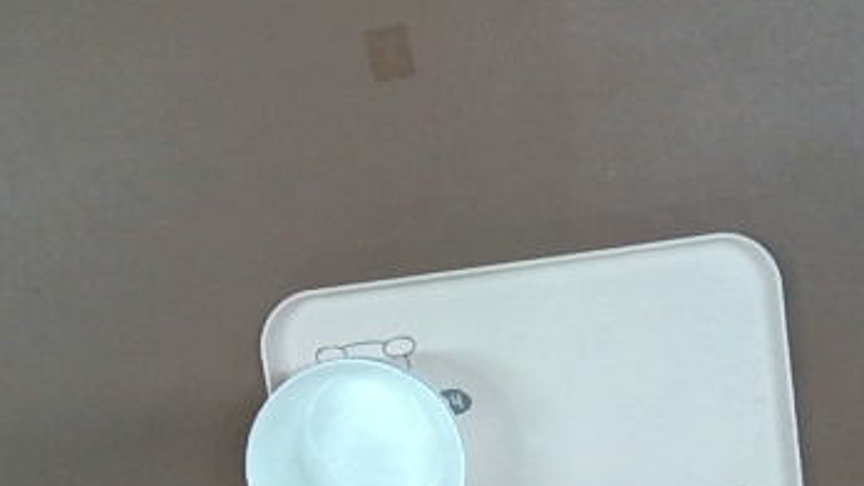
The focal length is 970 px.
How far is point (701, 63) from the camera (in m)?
0.55
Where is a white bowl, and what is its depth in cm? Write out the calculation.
Location: (356, 464)
Edges: (247, 466), (465, 466)
Size in pixels = 465 − 247 = 218 px
True size ≈ 12.2 cm
Depth = focal length × true size / size in pixels = 970 × 12.2 / 218 = 54.3 cm
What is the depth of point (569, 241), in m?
0.56
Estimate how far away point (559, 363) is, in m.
0.57
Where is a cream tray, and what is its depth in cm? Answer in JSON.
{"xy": [676, 445], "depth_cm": 57.6}
